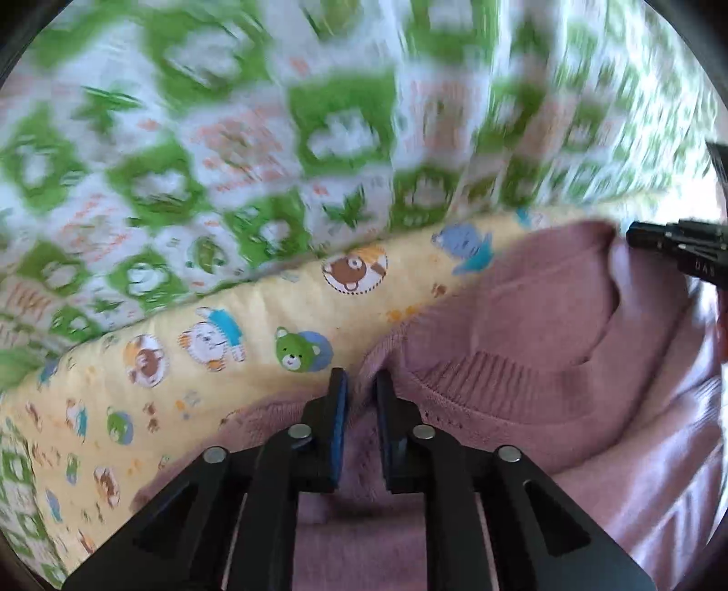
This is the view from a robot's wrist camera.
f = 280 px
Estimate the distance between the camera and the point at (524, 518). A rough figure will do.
4 centimetres.
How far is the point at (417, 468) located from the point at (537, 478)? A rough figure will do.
4 centimetres.
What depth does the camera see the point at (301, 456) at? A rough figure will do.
7 centimetres.
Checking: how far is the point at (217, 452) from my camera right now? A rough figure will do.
7 centimetres.
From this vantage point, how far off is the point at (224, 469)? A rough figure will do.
6 centimetres.
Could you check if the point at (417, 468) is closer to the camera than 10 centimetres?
Yep.
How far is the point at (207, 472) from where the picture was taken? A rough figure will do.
6 centimetres.
